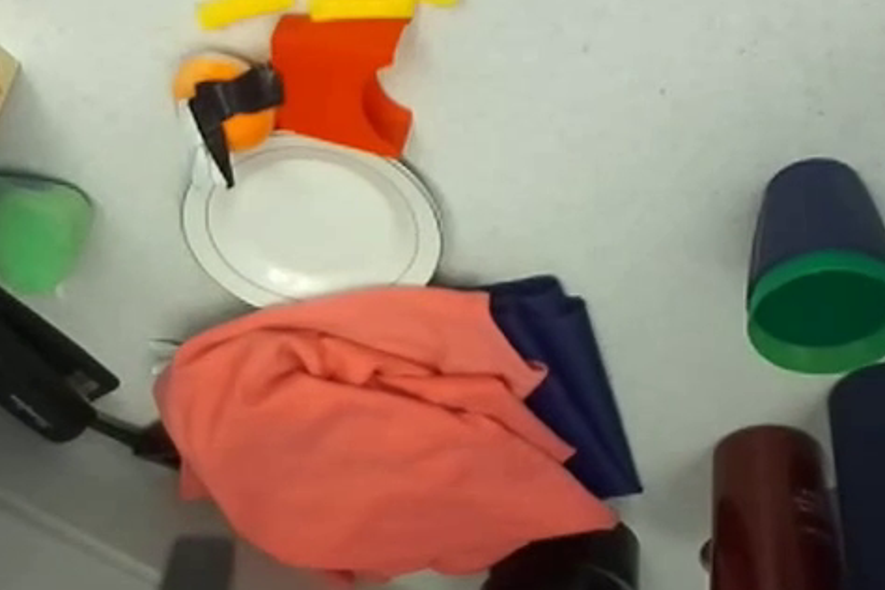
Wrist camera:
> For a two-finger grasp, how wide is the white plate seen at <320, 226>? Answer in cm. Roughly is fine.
About 15 centimeters.
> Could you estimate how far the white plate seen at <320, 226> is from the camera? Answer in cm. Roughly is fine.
About 80 centimeters.
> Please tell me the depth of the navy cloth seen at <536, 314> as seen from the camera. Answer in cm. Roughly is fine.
About 84 centimeters.
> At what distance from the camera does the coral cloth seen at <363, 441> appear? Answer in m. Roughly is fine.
About 0.89 meters.
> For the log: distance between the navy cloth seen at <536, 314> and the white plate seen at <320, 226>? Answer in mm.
About 145 millimeters.
